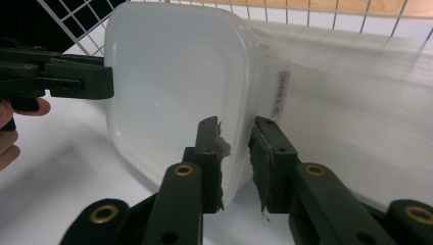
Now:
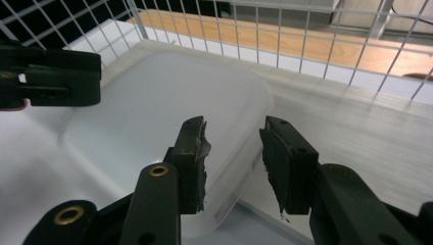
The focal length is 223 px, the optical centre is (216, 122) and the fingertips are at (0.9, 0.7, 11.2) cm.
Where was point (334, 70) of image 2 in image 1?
[373, 22]
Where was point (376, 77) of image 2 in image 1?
[425, 23]
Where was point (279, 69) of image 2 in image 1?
[310, 28]
